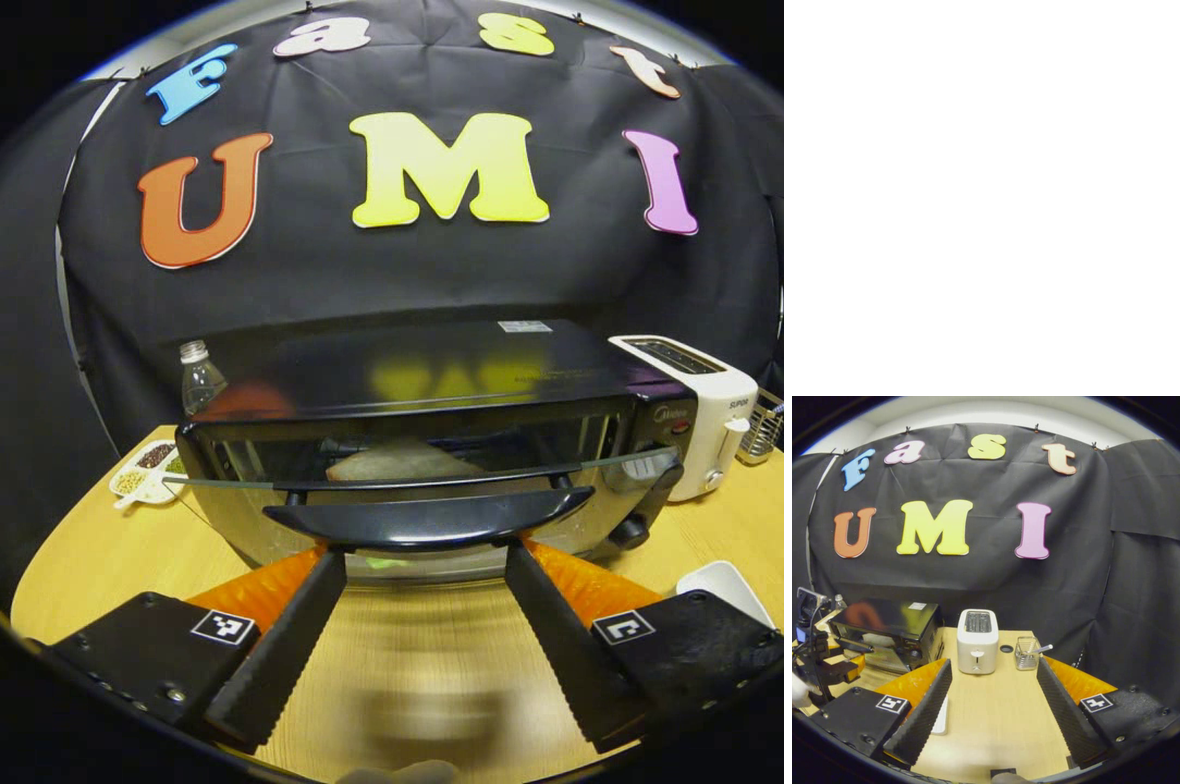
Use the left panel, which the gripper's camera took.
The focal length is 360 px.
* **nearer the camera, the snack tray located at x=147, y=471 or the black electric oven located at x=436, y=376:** black electric oven
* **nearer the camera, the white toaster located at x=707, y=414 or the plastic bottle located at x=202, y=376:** white toaster
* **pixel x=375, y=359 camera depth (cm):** 25
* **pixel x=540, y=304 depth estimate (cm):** 52
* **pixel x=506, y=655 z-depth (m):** 0.17
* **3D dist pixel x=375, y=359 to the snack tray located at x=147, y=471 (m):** 0.41
